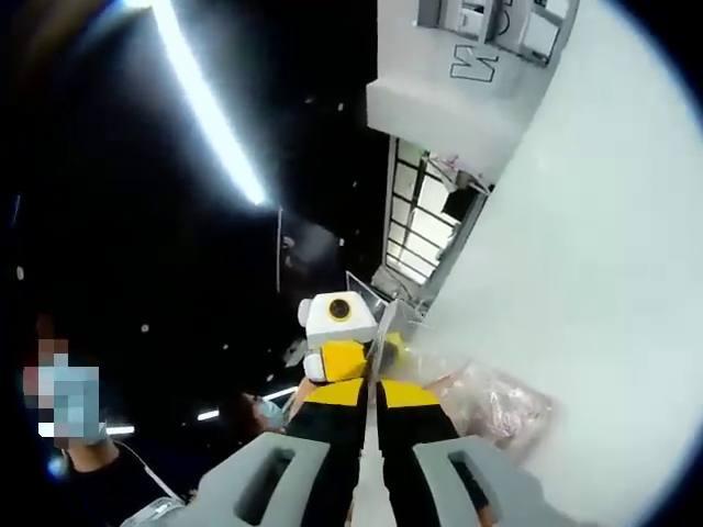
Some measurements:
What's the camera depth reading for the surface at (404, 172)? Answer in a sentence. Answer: Its depth is about 3.97 m.
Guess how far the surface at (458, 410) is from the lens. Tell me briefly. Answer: 0.16 m, roughly.
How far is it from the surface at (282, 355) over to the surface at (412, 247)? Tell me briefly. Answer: 3.87 m
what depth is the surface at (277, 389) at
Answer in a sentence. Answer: I'd say 4.64 m.
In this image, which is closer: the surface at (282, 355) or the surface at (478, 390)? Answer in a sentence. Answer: The surface at (478, 390) is closer to the camera.
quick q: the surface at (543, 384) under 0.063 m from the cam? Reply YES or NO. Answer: NO
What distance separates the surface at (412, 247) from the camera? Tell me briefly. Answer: Roughly 5.46 m.
